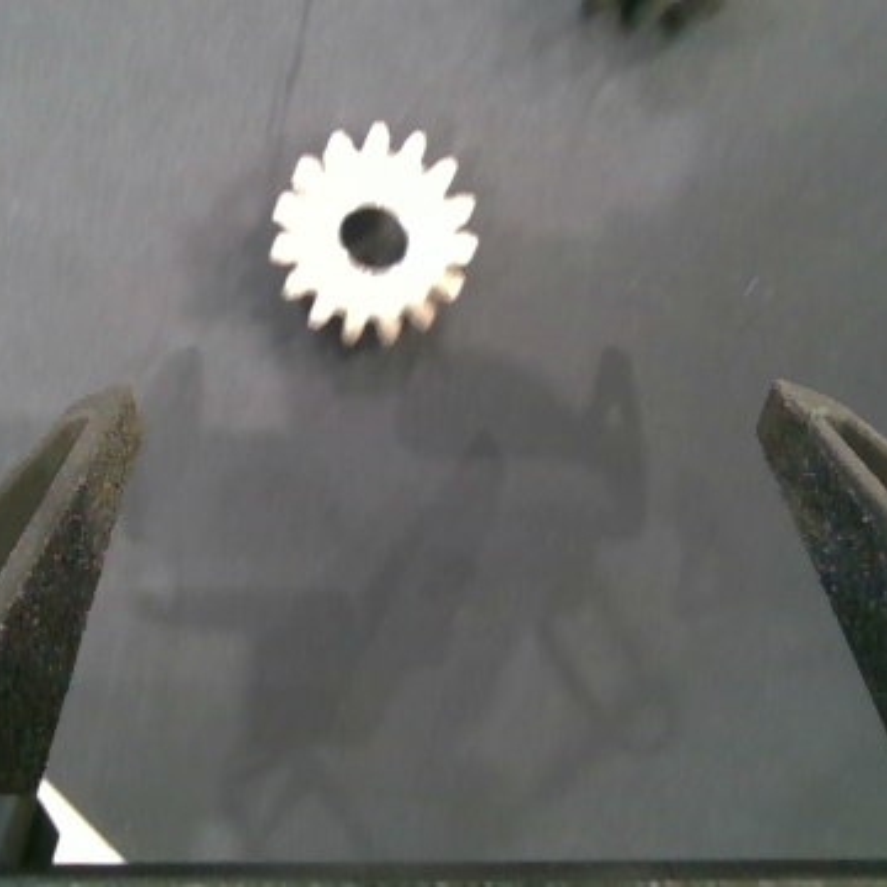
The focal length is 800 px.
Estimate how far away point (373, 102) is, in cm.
18.0
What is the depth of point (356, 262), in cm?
17.1
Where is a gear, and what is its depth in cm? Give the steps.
Pixel: (373, 245)
Endpoints: (374, 124), (374, 326)
Size in the image = 326 - 124 = 202 px
True size ~ 4.0 cm
Distance from the camera = focal length * true size / size in the image = 800 * 4.0 / 202 = 15.8 cm
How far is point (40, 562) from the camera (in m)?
0.089
